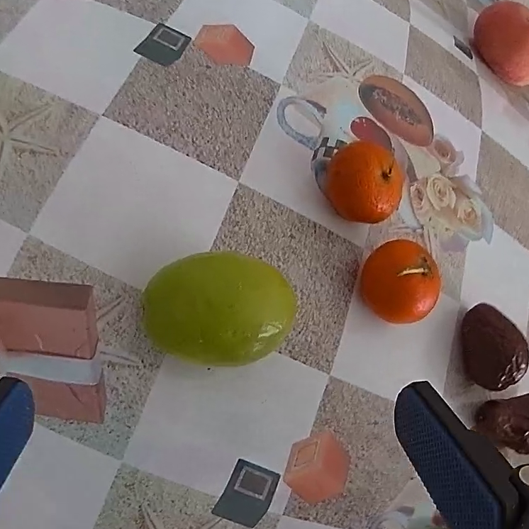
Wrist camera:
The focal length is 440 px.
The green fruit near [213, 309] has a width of 5.0 cm.
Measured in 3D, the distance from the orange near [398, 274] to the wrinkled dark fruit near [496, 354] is 7.3 cm.
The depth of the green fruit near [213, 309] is 13.2 cm.
